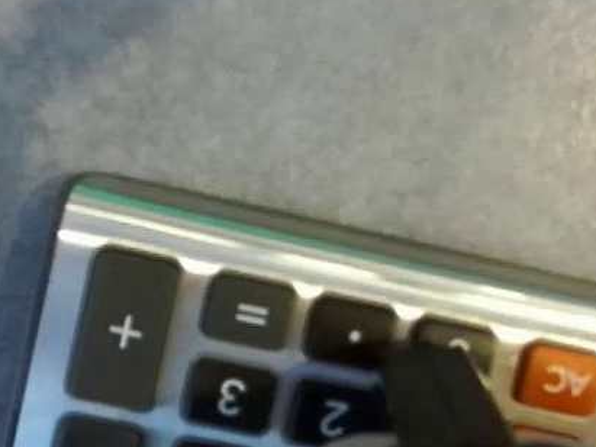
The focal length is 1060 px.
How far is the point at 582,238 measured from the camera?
0.626ft

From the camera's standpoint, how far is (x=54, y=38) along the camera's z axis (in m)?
0.177

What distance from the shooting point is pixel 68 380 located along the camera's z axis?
0.168 m

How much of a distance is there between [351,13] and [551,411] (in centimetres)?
7.5

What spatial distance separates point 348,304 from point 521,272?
32 mm

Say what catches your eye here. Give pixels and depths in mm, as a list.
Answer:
- orange AC button (559, 380): 179 mm
- dark decimal-point button (353, 331): 174 mm
- flat rectangular silver-grey calculator (283, 367): 173 mm

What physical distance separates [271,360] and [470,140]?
0.052 m

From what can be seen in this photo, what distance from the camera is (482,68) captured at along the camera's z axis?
0.611 ft

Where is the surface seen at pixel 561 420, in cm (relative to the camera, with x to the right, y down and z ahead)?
(4.4, 3.3, 18.0)

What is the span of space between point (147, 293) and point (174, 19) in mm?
46

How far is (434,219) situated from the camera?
7.38 inches

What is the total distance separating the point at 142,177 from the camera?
0.181m

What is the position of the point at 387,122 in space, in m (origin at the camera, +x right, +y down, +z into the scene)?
(0.015, -0.017, 0.185)

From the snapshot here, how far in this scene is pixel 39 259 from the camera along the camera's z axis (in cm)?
18.0

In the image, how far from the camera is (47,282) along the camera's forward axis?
0.168 meters
